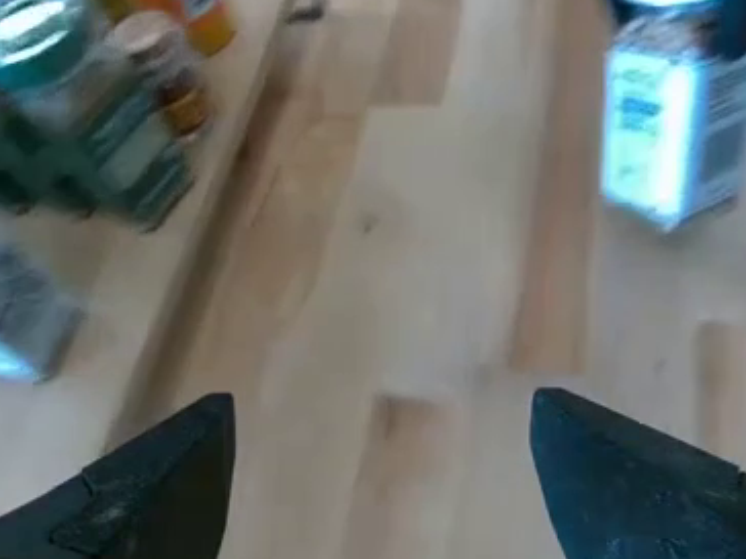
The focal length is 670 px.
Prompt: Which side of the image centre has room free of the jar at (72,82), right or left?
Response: Right.

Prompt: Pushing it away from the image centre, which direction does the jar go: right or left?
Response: Left.

